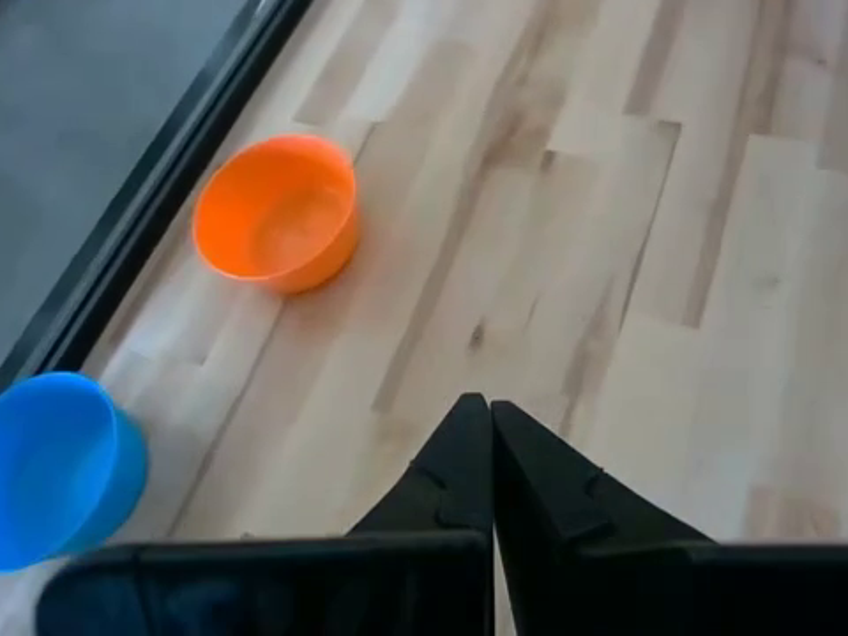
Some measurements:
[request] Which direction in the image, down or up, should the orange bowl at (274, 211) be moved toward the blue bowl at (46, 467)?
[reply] down
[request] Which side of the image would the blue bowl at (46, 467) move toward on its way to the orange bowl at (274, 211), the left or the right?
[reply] right
